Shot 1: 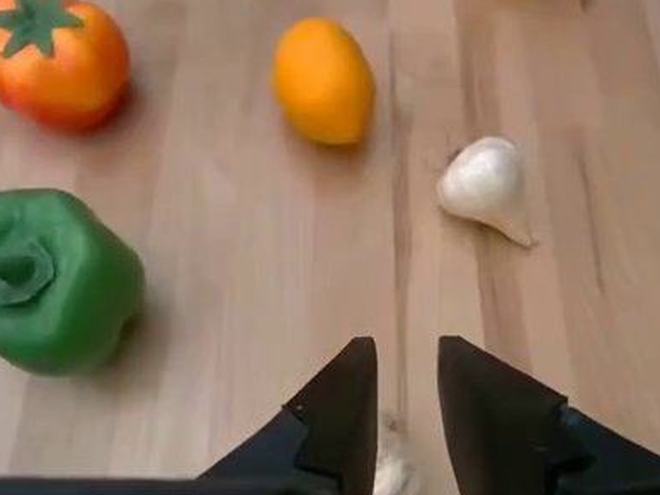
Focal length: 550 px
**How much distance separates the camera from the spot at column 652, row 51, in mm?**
381 mm

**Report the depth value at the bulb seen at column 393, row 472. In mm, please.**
254 mm

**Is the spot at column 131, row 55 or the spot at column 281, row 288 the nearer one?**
The spot at column 281, row 288

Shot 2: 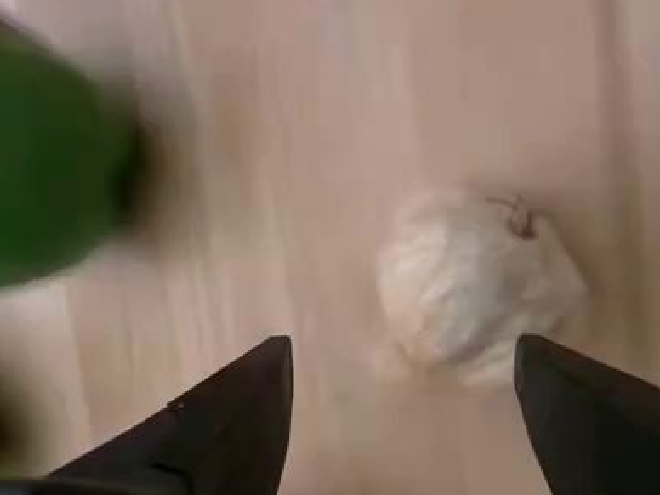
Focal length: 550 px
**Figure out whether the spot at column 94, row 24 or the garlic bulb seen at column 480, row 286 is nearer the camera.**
The garlic bulb seen at column 480, row 286

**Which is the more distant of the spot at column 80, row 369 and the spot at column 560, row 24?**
The spot at column 80, row 369

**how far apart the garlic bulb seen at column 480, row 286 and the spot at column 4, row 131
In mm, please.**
121 mm

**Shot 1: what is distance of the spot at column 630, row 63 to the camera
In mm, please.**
377 mm

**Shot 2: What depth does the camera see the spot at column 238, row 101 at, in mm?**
171 mm

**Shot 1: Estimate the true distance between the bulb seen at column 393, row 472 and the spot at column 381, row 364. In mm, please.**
54 mm

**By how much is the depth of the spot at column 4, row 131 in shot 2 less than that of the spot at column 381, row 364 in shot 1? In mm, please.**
145 mm

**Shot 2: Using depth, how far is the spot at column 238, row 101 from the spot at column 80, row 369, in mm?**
118 mm

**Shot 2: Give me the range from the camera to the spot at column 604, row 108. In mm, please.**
132 mm

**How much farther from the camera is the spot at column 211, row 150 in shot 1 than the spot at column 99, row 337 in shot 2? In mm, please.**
138 mm

